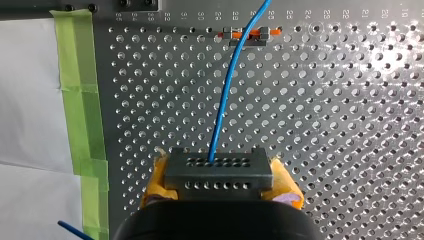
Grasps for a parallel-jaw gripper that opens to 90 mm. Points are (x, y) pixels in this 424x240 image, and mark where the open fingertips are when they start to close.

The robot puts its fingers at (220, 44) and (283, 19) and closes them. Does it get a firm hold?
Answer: Yes

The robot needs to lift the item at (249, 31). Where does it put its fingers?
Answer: [[231, 10], [263, 60]]

